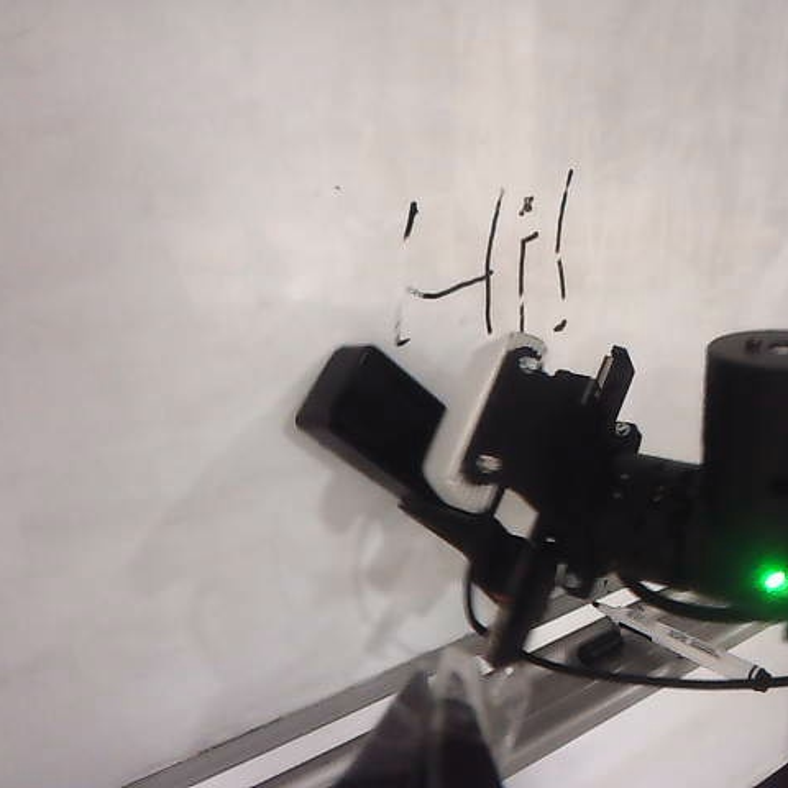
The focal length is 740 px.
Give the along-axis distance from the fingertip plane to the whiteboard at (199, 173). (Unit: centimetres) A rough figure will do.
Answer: 25 centimeters
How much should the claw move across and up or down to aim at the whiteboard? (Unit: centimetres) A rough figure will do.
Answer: 12 centimeters left and 1 centimeter up
